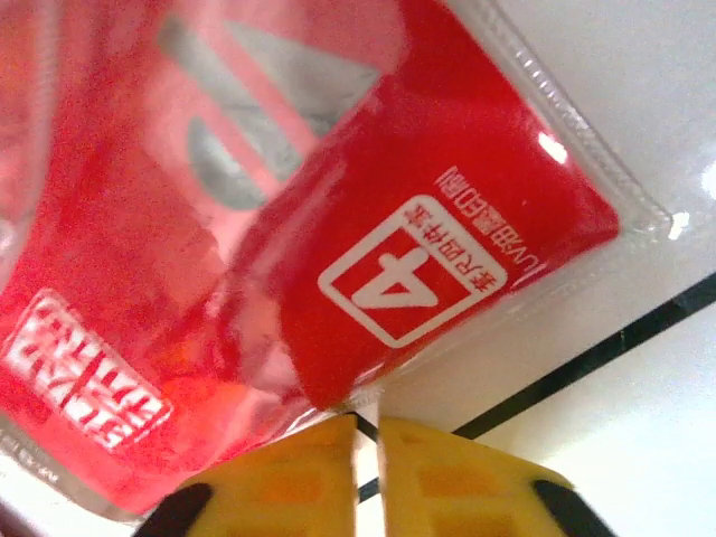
> Camera distance of pixel column 468, row 239?
a) 0.101 m b) 0.040 m c) 0.064 m
c
> I'm wondering how far pixel column 454, row 60 is from pixel column 212, row 234.
a) 0.167 m b) 0.087 m c) 0.320 m d) 0.045 m
d
> What's the distance between pixel column 226, row 486 and pixel column 601, row 492?
a) 0.068 m b) 0.517 m c) 0.263 m d) 0.134 m
a
> What's the 3D distance pixel column 527, row 100 to pixel column 158, row 464?
a) 0.114 m b) 0.218 m
a
> From this vantage point, how far off is pixel column 226, row 486?
a) 0.064 m b) 0.099 m c) 0.041 m
a
> Estimate the distance between the camera and pixel column 601, row 492.
a) 0.040 m b) 0.082 m c) 0.019 m
b
> pixel column 454, row 60 vs pixel column 158, row 464, which is further away
a) pixel column 158, row 464 b) pixel column 454, row 60
a
> Find the distance between pixel column 527, row 100 and the camera.
a) 0.025 m b) 0.006 m c) 0.012 m d) 0.053 m
d
